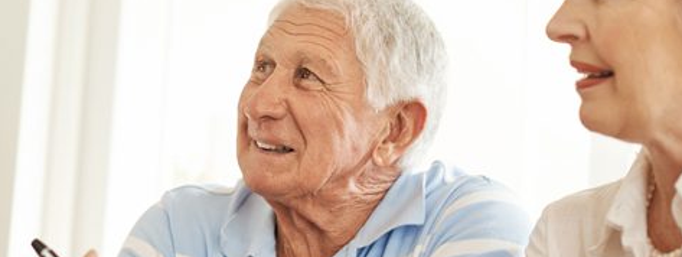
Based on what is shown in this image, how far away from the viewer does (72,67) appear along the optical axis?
11.1 feet

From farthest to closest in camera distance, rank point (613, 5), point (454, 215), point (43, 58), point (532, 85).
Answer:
point (43, 58), point (532, 85), point (454, 215), point (613, 5)

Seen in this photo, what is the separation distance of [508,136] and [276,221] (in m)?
1.17

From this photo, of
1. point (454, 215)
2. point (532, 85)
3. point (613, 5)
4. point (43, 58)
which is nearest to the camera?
point (613, 5)

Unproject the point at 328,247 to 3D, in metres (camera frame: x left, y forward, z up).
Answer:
(0.02, 1.74, -0.17)

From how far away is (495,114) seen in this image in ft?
9.38

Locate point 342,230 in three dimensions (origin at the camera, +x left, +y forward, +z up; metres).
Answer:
(0.00, 1.74, -0.15)

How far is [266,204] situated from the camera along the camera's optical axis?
1822mm

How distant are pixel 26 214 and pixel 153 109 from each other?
47 cm

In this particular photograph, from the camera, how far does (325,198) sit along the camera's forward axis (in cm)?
172

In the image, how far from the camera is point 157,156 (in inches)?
130

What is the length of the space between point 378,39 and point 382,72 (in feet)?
0.16

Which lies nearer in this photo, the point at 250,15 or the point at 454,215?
the point at 454,215

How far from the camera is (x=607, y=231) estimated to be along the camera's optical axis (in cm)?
144

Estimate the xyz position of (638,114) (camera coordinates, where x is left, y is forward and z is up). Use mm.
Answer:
(-321, 1326, 15)

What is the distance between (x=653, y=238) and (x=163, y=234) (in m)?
0.71

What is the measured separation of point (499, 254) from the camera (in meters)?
1.58

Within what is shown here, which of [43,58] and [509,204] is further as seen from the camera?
[43,58]

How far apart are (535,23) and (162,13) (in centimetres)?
110

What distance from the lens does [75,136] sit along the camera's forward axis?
11.1 ft

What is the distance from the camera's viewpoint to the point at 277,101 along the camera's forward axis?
67.7 inches

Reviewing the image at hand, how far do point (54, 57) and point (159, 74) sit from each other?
0.33 meters

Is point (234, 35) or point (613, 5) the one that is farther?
point (234, 35)
